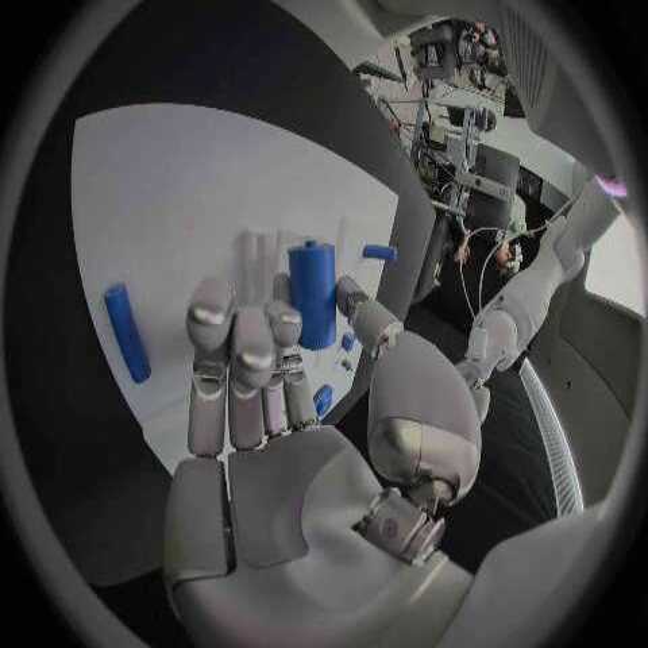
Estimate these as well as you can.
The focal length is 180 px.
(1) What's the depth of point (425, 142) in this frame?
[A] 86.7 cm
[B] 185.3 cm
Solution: [A] 86.7 cm
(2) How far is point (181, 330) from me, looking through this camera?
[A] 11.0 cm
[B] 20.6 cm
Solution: [A] 11.0 cm
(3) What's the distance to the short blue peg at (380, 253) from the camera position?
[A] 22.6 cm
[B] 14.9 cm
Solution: [A] 22.6 cm
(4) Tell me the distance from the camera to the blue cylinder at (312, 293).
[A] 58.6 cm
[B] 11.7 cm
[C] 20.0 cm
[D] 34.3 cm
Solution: [B] 11.7 cm
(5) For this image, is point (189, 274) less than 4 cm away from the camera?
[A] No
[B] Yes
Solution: [A] No
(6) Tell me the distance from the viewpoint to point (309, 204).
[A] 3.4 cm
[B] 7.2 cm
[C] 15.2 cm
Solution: [C] 15.2 cm
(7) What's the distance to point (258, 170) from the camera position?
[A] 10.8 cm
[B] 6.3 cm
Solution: [A] 10.8 cm
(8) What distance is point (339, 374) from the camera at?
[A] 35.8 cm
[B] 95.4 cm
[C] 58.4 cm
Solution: [A] 35.8 cm
